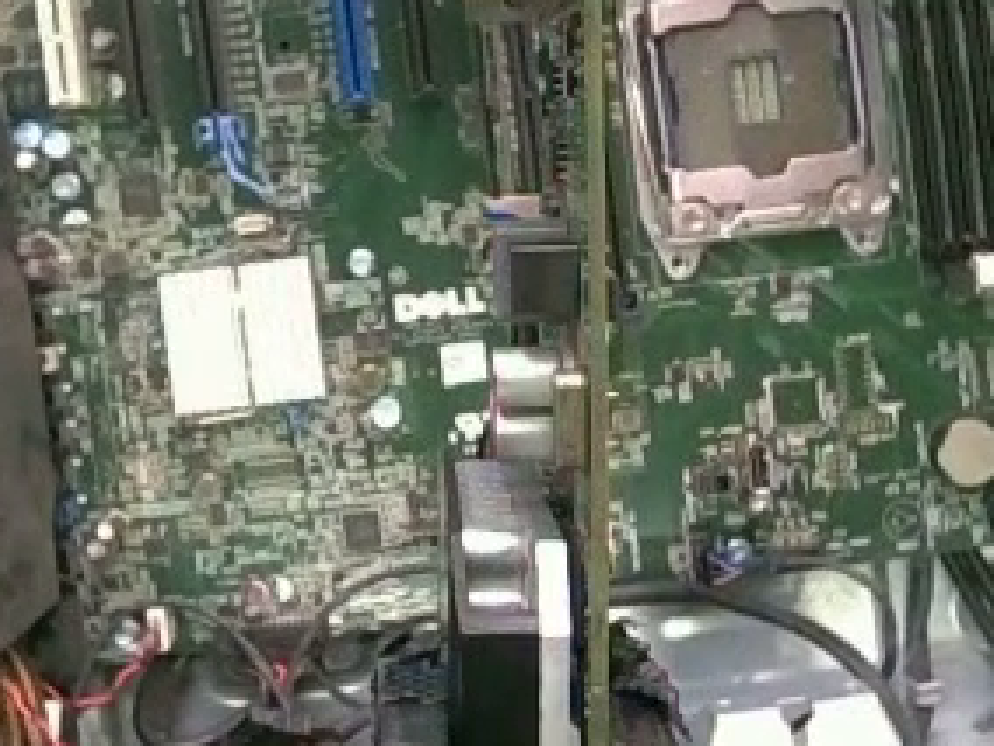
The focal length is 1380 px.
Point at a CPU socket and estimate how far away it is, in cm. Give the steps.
Pixel: (747, 47)
Opposite edges: (628, 105), (879, 80)
Size in the image = √((879 − 628)² + (105 − 80)²) = 252 px
Actual size ≈ 7.5 cm
Distance from the camera = focal length × actual size / size in the image = 1380 × 7.5 / 252 = 41.1 cm
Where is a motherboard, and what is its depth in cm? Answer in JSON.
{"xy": [271, 169], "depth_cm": 40.3}
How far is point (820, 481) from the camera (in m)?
0.41
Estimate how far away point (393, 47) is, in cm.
40.3
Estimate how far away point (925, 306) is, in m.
0.41
